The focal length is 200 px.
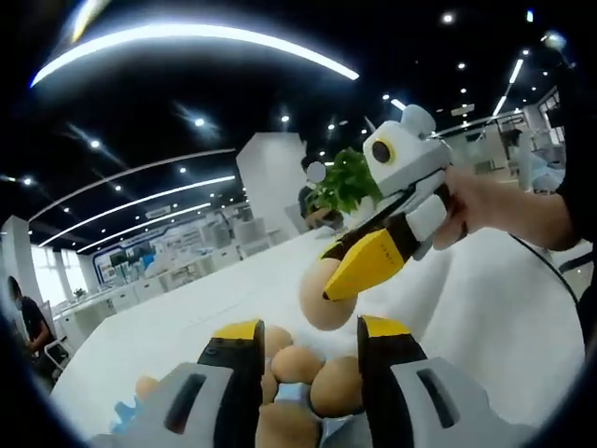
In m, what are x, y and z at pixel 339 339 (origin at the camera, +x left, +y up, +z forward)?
(-0.030, -0.104, 0.162)

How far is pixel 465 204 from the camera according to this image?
0.15 m

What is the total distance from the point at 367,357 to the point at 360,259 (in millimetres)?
55

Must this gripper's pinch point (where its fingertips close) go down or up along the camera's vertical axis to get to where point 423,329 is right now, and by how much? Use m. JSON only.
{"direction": "down", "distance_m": 0.056}

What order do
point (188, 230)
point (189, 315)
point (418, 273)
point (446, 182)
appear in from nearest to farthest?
1. point (446, 182)
2. point (418, 273)
3. point (189, 315)
4. point (188, 230)

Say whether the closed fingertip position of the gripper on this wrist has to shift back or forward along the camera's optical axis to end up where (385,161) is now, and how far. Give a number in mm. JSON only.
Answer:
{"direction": "forward", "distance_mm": 50}

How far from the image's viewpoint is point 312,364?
12.8cm

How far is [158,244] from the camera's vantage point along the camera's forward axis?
164.12 inches

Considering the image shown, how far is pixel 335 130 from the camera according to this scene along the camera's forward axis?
4.28 metres

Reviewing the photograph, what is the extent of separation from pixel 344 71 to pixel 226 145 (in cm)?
275.9

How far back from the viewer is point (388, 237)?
110mm

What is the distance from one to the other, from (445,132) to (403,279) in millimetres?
6491

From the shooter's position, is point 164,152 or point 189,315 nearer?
point 189,315

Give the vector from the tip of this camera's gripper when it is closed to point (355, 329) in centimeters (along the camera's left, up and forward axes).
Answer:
(-5.0, -4.8, 4.4)

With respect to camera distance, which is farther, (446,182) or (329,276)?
(446,182)

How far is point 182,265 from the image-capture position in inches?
94.54

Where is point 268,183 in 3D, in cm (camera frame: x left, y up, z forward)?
(68.3, 79.0, 343.4)

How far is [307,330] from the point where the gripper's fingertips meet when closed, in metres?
0.09

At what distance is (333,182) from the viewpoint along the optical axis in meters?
0.77

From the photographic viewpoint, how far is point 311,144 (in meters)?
4.49

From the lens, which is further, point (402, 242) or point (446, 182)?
point (446, 182)

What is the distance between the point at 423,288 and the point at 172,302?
2.468 feet

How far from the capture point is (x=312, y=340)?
17.2 centimetres

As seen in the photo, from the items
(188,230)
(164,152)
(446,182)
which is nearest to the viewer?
(446,182)

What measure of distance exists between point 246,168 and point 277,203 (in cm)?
116.5

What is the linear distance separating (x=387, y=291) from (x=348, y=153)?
0.62m

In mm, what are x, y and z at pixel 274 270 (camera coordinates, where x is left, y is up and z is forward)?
(103, -138, 629)
